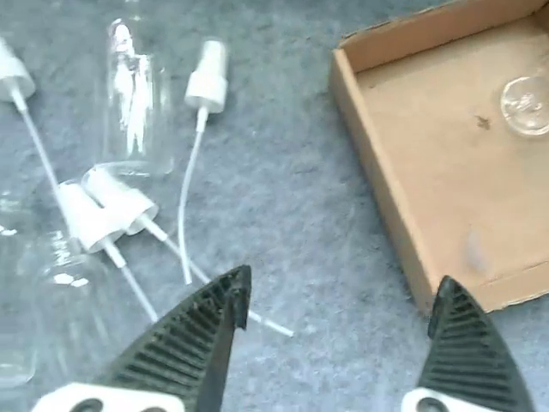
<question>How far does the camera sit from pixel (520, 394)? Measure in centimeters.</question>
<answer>About 7.6 cm</answer>
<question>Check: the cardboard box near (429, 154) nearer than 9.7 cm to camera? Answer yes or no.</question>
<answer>No</answer>
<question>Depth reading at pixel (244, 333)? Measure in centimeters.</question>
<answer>About 22.9 cm</answer>
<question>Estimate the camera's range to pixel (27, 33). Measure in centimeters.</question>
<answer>About 25.0 cm</answer>
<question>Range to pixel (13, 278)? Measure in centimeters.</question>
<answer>About 23.2 cm</answer>
